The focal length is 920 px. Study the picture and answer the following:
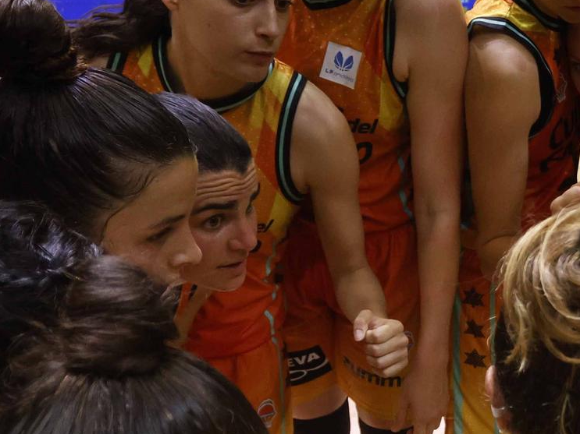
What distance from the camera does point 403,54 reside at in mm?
2016

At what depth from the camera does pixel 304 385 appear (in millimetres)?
2318

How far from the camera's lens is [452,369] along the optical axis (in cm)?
232

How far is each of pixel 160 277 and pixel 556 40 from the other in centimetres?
110

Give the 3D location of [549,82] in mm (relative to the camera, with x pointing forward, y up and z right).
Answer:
(2062, 311, 600)

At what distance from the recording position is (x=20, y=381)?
100 cm

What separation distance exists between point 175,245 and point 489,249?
2.66 feet

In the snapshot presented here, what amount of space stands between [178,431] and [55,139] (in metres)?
0.73

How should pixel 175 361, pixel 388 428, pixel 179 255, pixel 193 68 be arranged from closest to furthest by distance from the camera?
1. pixel 175 361
2. pixel 179 255
3. pixel 193 68
4. pixel 388 428

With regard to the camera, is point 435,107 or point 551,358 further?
point 435,107

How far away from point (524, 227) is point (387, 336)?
0.61 metres

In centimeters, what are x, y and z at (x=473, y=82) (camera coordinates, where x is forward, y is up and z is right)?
(201, 30, 41)

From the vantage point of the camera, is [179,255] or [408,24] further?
[408,24]

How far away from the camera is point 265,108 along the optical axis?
1.92 m

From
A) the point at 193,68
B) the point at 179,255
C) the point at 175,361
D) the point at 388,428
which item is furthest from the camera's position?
the point at 388,428

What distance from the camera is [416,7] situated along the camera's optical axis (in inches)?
78.3

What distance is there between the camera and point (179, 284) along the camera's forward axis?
58.2 inches

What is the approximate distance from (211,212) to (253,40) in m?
0.34

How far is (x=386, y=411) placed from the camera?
7.36 ft

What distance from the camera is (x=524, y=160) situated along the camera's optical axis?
79.9 inches

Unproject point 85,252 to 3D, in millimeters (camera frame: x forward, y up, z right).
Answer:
(1186, -45, -248)

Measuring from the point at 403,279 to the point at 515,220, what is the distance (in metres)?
0.35
